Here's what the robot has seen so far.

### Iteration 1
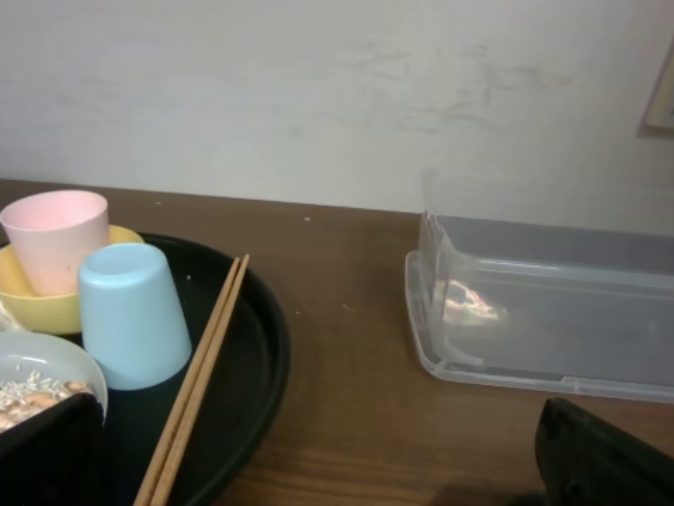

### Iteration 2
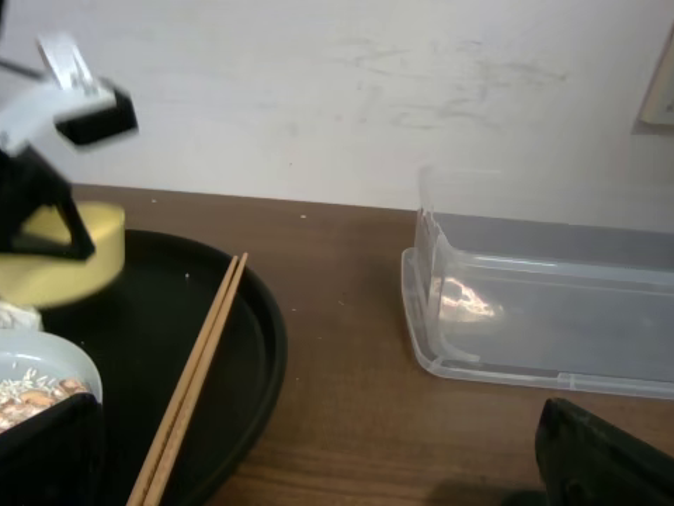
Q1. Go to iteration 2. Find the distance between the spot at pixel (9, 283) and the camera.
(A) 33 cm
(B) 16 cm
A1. (A) 33 cm

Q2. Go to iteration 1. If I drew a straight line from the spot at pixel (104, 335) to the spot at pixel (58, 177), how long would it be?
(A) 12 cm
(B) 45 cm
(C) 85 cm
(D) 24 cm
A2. (B) 45 cm

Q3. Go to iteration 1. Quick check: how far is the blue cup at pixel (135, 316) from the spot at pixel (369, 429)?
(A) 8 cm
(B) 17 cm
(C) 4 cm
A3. (B) 17 cm

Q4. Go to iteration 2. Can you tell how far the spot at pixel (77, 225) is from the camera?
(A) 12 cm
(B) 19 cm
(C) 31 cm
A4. (C) 31 cm

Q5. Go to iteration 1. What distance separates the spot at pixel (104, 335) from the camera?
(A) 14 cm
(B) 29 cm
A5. (B) 29 cm

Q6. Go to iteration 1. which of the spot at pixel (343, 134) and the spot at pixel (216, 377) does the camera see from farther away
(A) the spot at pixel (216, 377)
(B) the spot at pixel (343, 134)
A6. (B) the spot at pixel (343, 134)

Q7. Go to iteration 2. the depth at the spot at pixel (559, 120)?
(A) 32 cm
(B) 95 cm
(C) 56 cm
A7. (C) 56 cm

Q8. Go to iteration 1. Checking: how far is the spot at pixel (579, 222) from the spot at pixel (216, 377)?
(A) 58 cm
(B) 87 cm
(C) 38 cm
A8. (C) 38 cm

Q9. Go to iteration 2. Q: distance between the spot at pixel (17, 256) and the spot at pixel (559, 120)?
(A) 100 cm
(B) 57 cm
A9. (B) 57 cm

